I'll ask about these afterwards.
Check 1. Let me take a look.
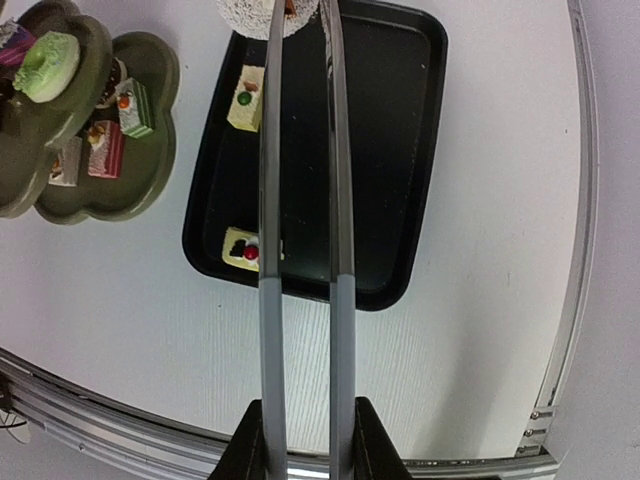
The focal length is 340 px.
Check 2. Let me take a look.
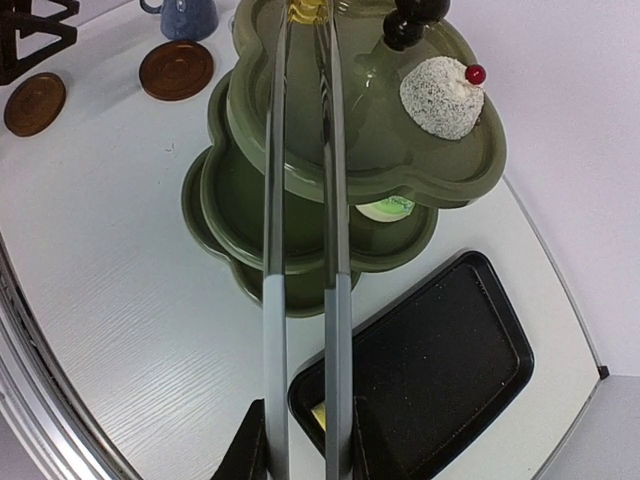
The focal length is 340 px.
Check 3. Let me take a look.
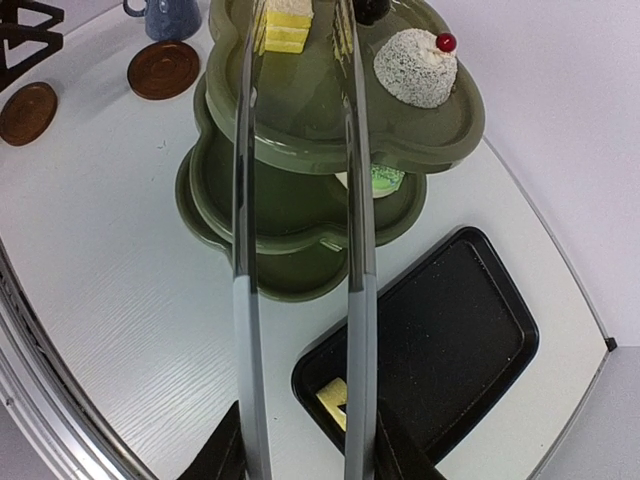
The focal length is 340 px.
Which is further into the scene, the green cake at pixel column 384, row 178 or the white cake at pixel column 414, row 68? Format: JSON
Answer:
{"estimate": "green cake"}
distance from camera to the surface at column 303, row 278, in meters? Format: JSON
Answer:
{"estimate_m": 0.412}
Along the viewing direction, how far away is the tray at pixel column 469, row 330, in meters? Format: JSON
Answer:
{"estimate_m": 0.451}
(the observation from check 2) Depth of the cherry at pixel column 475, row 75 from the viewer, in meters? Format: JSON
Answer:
{"estimate_m": 0.176}
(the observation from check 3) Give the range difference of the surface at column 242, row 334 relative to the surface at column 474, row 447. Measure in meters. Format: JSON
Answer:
{"estimate_m": -0.340}
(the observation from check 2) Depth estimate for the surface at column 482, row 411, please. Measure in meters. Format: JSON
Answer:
{"estimate_m": 0.431}
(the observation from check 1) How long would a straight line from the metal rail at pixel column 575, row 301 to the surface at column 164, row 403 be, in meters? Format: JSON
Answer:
{"estimate_m": 0.561}
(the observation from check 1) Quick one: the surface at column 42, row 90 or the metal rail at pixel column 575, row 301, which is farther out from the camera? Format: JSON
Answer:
{"estimate": "metal rail at pixel column 575, row 301"}
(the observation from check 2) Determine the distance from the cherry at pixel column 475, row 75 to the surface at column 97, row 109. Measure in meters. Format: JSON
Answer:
{"estimate_m": 0.466}
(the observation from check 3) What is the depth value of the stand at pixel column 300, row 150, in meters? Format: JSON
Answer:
{"estimate_m": 0.161}
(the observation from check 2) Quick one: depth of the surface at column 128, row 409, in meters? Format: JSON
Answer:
{"estimate_m": 0.333}
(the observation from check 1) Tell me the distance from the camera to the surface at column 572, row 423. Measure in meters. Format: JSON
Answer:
{"estimate_m": 0.326}
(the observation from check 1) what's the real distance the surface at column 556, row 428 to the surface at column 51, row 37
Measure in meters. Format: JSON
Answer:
{"estimate_m": 0.747}
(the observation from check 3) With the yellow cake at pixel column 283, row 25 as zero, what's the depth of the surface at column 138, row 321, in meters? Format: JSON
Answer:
{"estimate_m": 0.192}
